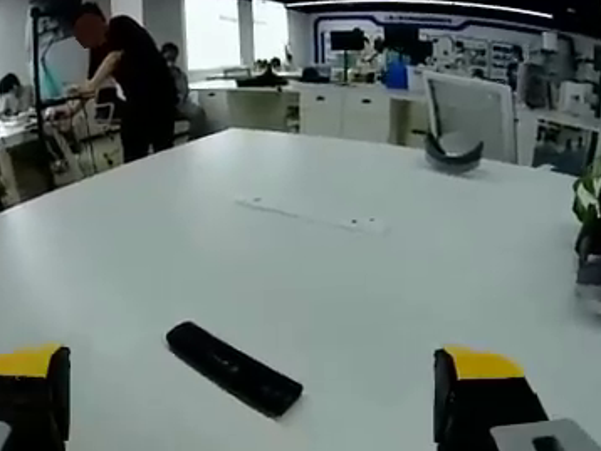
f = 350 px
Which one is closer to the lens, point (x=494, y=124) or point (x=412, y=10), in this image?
point (x=494, y=124)
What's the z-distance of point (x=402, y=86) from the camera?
About 9.7 feet from the camera.
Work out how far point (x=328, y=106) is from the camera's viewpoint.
The depth is 8.9 feet.
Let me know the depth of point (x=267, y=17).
I'd estimate 16.2 feet.
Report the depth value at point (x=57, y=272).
Depth: 1.4 feet.
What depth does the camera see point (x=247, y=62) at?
16.4 feet from the camera.
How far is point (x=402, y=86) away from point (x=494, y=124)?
Looks like 6.9 feet.
